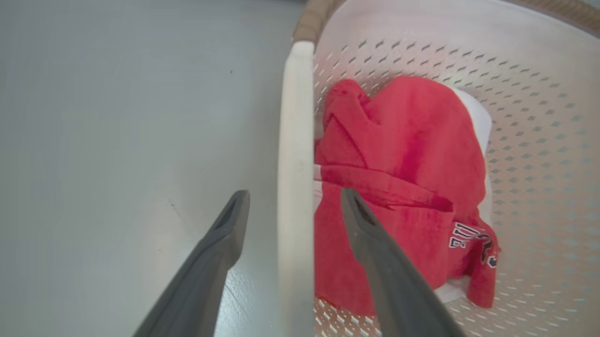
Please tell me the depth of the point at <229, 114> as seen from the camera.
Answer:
198 millimetres
